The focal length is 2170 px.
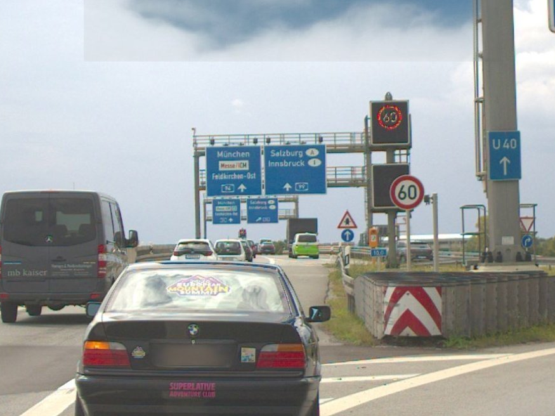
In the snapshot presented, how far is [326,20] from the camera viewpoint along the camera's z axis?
129ft

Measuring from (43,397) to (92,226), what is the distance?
16.3 metres

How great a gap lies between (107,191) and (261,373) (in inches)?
894

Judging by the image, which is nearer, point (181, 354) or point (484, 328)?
point (181, 354)

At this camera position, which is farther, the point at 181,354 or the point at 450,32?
the point at 450,32

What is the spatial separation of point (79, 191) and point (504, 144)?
9240 millimetres

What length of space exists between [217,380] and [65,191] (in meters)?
22.8

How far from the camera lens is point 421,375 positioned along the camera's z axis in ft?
79.2

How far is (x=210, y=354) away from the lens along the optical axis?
45.7 feet

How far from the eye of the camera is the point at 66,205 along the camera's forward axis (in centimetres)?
3652

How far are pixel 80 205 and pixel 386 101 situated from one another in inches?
1679

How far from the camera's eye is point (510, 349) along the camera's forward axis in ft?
98.4

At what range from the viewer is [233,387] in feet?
45.6

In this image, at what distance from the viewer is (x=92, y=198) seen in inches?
1431

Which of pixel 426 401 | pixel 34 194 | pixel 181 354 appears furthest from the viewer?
pixel 34 194

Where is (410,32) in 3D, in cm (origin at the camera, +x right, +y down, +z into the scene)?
(239, -316, 3946)

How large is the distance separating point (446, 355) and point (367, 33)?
12.7 meters

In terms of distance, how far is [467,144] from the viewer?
46181 millimetres

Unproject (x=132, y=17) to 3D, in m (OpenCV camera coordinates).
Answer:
(-2.64, -3.46, 39.69)

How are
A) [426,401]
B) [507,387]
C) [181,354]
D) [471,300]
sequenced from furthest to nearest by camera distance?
[471,300]
[507,387]
[426,401]
[181,354]

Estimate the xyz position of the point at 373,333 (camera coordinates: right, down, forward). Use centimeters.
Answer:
(140, 181, 3150)

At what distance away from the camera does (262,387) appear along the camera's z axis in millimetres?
13874
